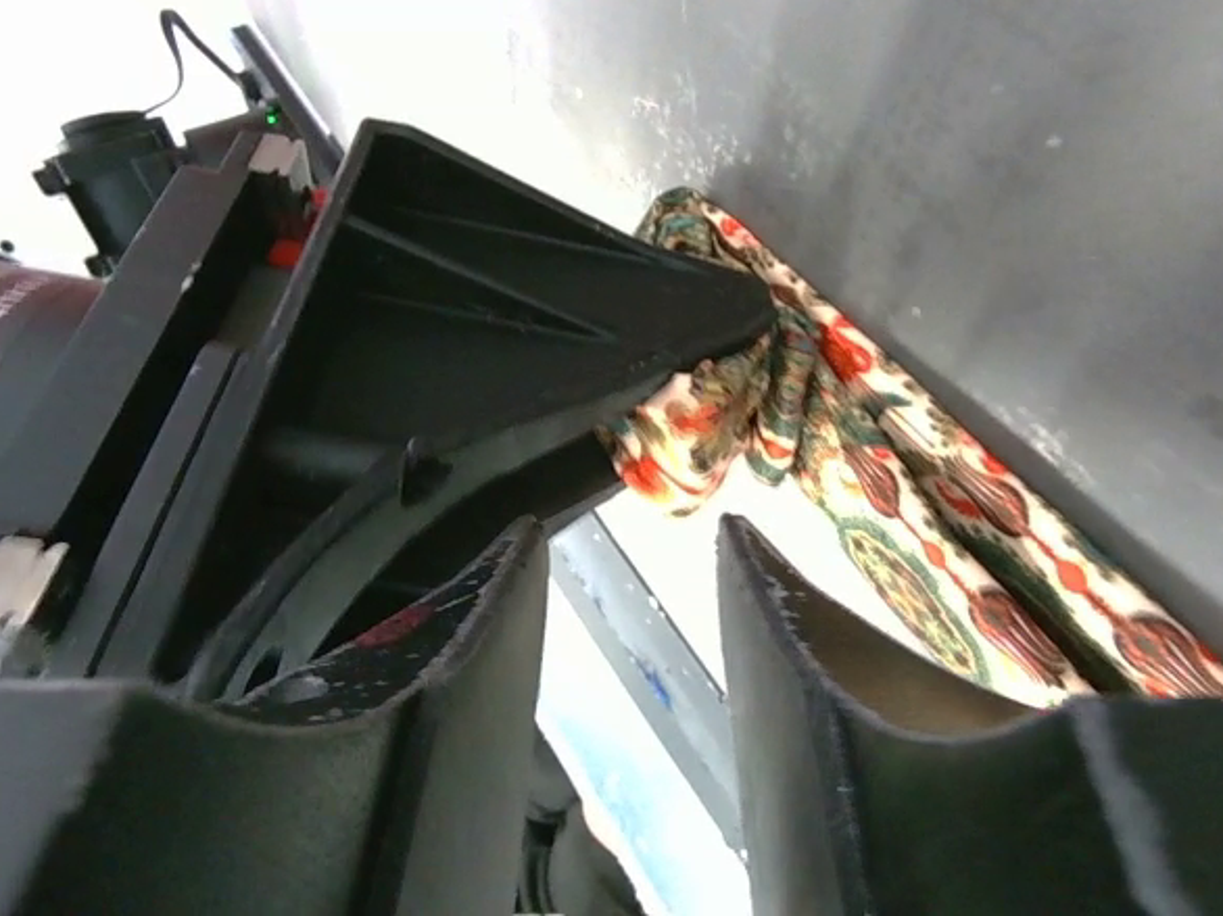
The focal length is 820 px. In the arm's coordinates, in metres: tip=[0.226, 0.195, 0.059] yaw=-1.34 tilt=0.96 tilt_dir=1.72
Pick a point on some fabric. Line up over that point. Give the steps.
Fabric: pixel (1009, 597)
Where the gripper would land: (796, 440)
Offset right in the image ≈ 0.048 m
Offset up in the image ≈ 0.001 m
Image right, in the arm's axes = (cos(yaw), sin(yaw)) = (cos(-1.34), sin(-1.34)) = (0.229, -0.973)
Image up, in the arm's axes = (-sin(yaw), cos(yaw)) = (0.973, 0.229)
Move = offset right * image right + offset up * image up = 0.048 * (0.229, -0.973) + 0.001 * (0.973, 0.229) = (0.012, -0.046) m
Goal = tip + move = (0.226, 0.195) + (0.012, -0.046) = (0.238, 0.149) m
Distance to move = sqrt(0.012^2 + (-0.046)^2) = 0.048 m
Lined up already (within 0.02 m)? 0.048 >= 0.02, so no
